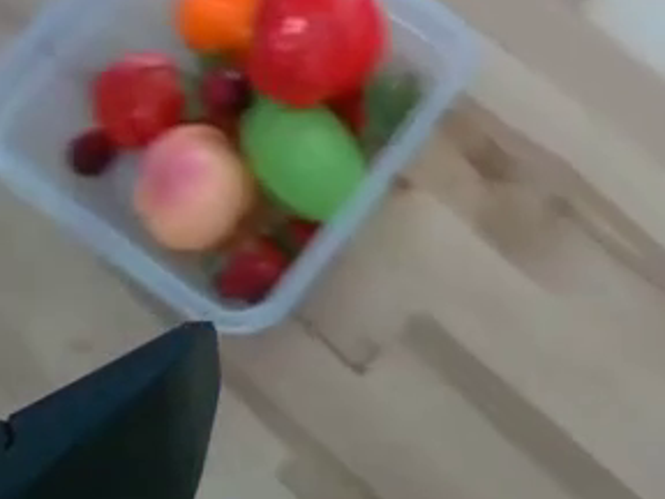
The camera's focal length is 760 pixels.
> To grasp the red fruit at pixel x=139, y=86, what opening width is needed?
Width-wise, the red fruit at pixel x=139, y=86 comes in at 4.2cm.
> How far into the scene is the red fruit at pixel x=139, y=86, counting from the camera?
The depth of the red fruit at pixel x=139, y=86 is 34.4cm.
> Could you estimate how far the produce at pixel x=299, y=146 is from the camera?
In camera coordinates, the produce at pixel x=299, y=146 has a depth of 32.6cm.
